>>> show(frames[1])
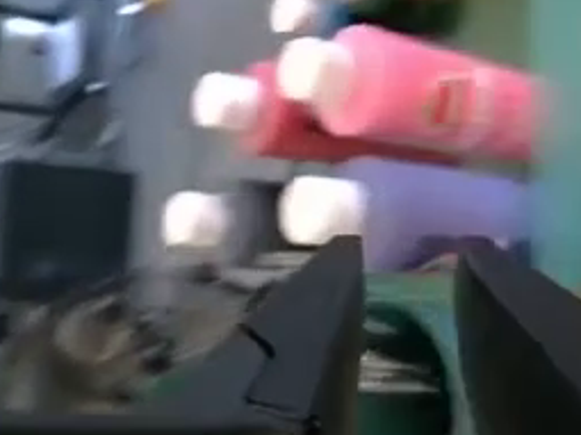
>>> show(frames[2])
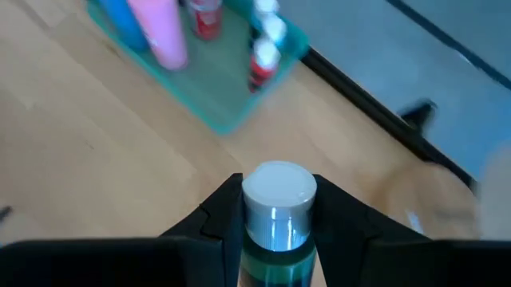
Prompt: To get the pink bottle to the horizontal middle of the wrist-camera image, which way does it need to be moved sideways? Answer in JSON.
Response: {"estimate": "right"}

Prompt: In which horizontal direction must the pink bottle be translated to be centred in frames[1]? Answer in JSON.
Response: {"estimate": "left"}

